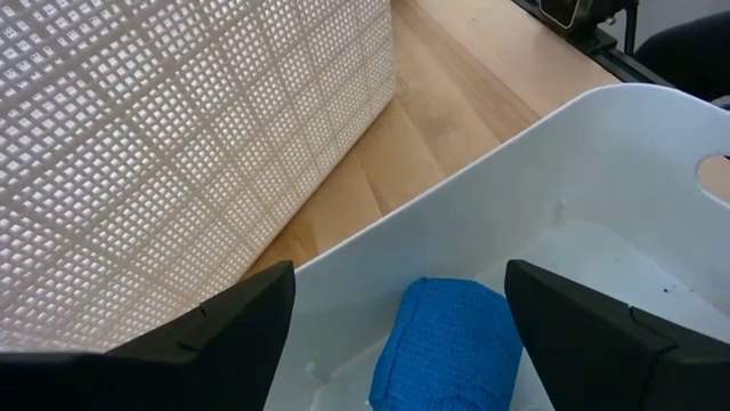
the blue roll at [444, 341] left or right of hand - Right.
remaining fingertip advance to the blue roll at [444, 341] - 0.5 in.
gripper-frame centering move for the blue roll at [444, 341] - Right: 0.7 in, down: 1.4 in.
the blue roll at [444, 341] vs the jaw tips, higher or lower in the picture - Lower.
